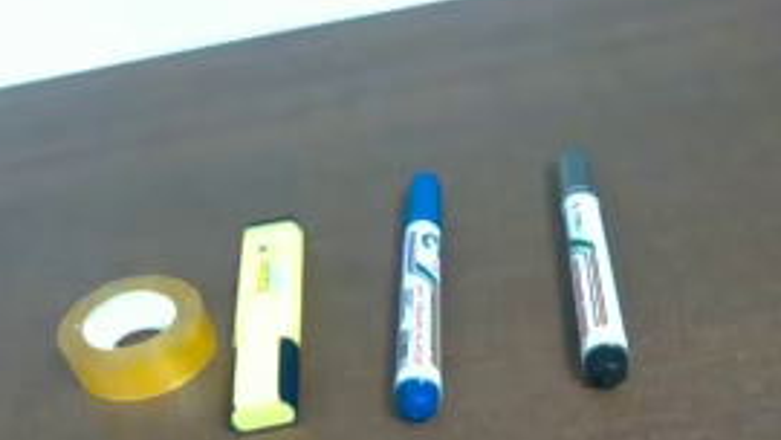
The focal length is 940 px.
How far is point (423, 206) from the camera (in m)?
0.396
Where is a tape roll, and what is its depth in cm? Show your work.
Position in the image: (134, 371)
Endpoints: (71, 366), (204, 309)
Apparent size = √((204 - 71)² + (366 - 309)²) = 145 px
Actual size ≈ 5.3 cm
Distance from the camera = focal length × actual size / apparent size = 940 × 5.3 / 145 = 34.4 cm
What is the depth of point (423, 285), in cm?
35.4
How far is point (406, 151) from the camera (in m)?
0.458
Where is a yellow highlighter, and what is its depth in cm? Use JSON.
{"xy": [270, 290], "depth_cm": 36.8}
